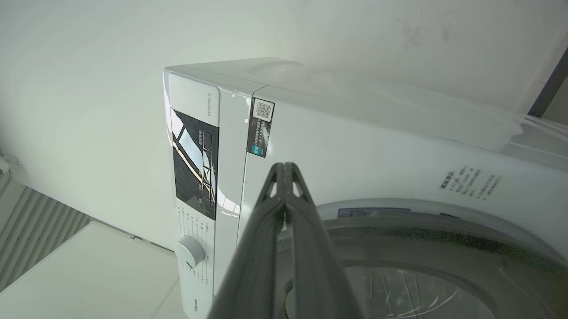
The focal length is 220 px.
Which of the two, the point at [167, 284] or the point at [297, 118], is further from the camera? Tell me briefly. The point at [167, 284] is further away.
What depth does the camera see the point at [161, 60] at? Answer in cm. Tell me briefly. The camera is 91.8 cm from the point at [161, 60].
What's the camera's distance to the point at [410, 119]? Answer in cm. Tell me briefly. Roughly 24.3 cm.
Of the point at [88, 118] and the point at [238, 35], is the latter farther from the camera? no
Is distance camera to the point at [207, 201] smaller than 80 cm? yes
